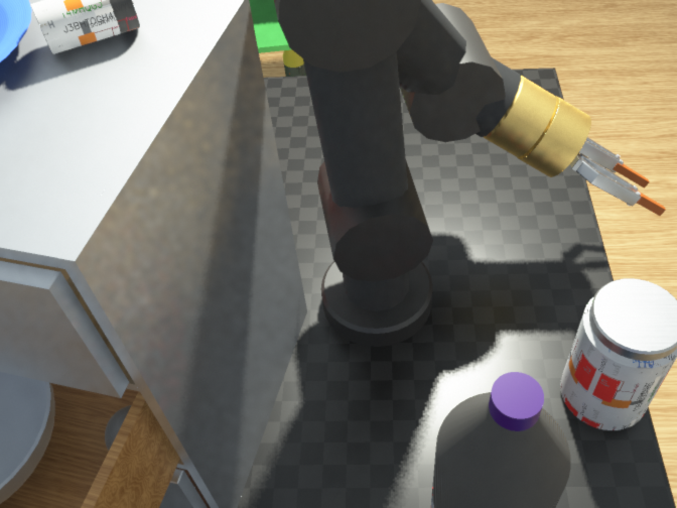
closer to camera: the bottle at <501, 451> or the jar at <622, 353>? the bottle
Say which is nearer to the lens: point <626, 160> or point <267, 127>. point <267, 127>
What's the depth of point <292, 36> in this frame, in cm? 47.8 cm
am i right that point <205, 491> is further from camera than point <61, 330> yes
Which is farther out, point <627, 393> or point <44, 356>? point <627, 393>
